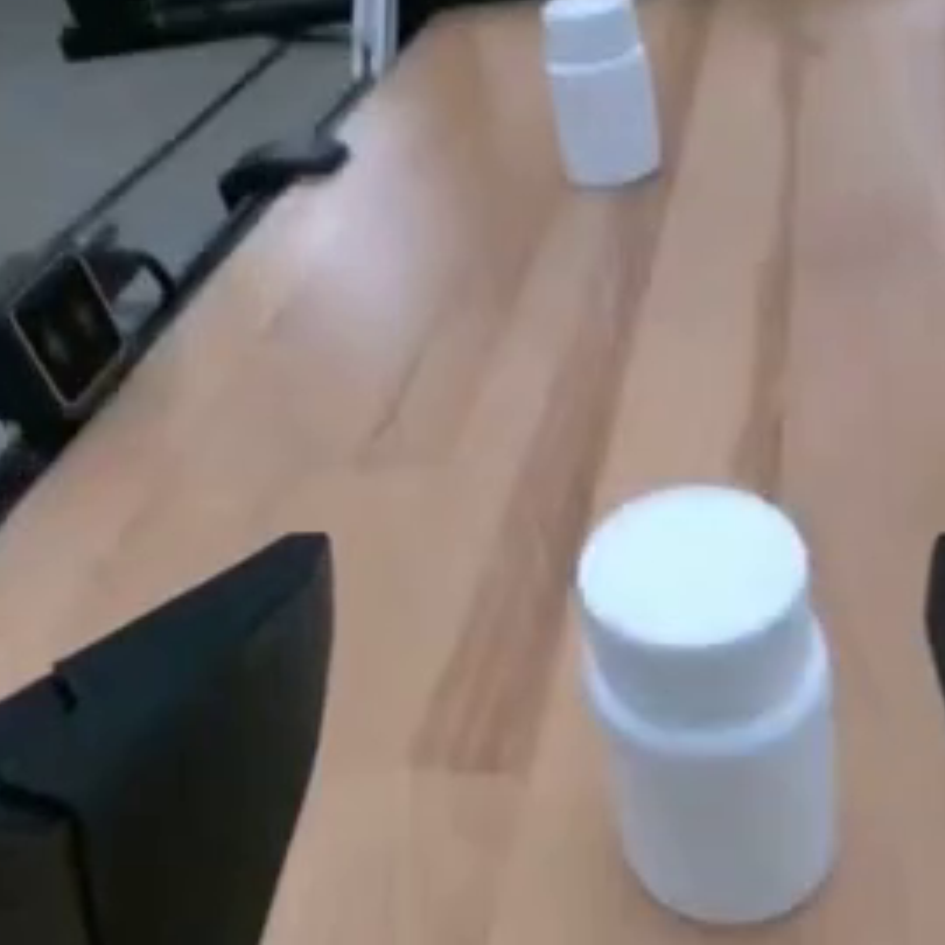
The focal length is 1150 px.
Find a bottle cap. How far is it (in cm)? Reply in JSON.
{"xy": [701, 635], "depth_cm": 16.6}
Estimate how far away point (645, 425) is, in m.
0.327
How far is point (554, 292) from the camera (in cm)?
39.9
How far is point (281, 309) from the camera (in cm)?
42.9
